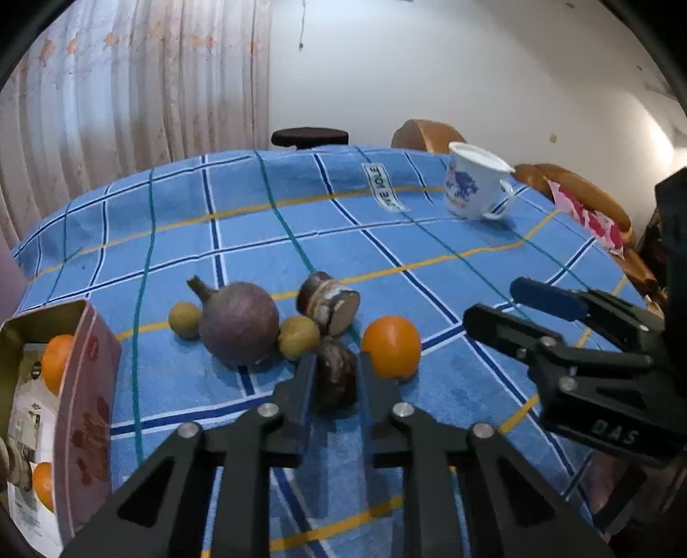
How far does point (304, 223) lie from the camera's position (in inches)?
11.13

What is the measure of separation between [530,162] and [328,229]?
9.794 ft

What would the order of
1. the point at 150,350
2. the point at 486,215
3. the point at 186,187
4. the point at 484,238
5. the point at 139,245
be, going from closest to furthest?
the point at 150,350, the point at 139,245, the point at 186,187, the point at 484,238, the point at 486,215

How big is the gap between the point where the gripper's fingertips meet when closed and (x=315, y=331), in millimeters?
29

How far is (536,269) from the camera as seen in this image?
0.257 meters

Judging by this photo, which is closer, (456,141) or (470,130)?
(456,141)

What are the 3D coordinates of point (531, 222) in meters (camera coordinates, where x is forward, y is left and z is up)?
(0.314, -0.303, 0.111)

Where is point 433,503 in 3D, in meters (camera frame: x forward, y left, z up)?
(0.041, -0.021, -0.046)

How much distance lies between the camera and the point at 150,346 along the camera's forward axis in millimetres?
152

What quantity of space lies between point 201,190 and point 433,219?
0.993 ft

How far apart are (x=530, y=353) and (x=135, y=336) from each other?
244 millimetres

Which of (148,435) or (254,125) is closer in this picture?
(148,435)

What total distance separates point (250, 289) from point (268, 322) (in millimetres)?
22

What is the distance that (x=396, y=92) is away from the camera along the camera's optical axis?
1776 mm

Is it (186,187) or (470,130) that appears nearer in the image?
(186,187)

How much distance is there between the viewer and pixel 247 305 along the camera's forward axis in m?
0.134

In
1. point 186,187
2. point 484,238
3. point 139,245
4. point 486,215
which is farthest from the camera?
point 486,215

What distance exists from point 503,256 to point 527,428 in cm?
21.6

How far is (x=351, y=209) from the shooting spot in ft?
1.042

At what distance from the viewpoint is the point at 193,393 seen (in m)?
0.133

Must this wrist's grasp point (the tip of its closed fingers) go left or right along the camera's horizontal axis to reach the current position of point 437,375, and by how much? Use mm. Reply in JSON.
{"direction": "right", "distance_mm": 65}

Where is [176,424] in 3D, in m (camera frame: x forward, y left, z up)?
(0.116, 0.091, -0.075)

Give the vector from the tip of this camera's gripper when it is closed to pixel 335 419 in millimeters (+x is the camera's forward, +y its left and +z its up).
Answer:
(3, 0, -34)

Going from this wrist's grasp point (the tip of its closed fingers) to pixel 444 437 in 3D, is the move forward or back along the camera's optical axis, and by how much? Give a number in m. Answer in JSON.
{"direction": "back", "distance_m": 0.065}

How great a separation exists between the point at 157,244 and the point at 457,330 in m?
0.309

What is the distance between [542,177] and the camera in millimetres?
1618

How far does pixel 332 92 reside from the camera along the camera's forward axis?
1841 mm
